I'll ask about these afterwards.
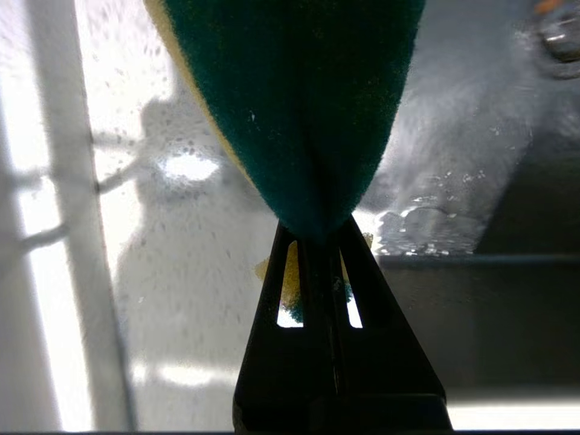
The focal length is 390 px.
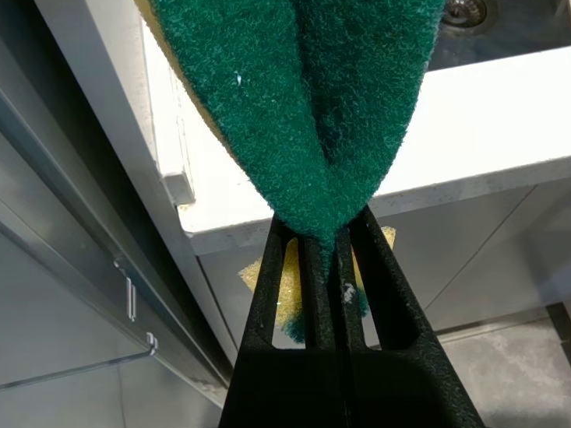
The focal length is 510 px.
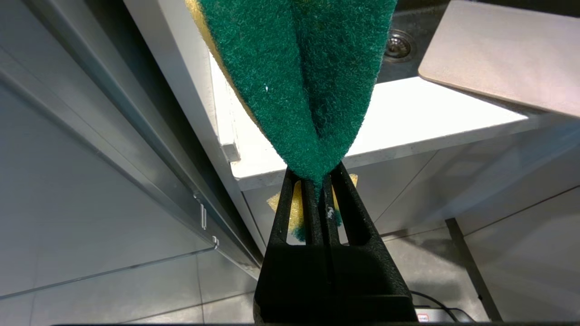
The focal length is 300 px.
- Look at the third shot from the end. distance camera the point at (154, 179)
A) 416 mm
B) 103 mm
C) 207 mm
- C)
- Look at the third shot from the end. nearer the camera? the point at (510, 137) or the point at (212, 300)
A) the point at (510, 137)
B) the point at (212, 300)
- B)
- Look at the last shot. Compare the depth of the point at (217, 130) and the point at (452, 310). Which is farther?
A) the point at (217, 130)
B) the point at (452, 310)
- B)
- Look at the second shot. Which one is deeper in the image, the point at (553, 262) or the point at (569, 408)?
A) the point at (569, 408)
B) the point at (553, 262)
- A)
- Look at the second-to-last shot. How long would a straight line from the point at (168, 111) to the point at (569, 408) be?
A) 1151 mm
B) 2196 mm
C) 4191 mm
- A)
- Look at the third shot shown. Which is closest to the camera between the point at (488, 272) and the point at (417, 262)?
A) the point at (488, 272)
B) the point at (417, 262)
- A)
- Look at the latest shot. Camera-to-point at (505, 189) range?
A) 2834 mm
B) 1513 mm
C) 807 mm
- C)
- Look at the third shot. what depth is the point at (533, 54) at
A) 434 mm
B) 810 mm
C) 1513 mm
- A)
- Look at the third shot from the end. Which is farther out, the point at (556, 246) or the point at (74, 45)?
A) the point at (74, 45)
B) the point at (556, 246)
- B)
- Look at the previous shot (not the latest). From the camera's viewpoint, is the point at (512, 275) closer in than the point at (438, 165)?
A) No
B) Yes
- A)
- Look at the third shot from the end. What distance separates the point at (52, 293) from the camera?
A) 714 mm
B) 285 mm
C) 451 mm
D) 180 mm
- D)
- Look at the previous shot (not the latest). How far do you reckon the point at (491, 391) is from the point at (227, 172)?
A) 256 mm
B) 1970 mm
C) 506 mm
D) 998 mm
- D)
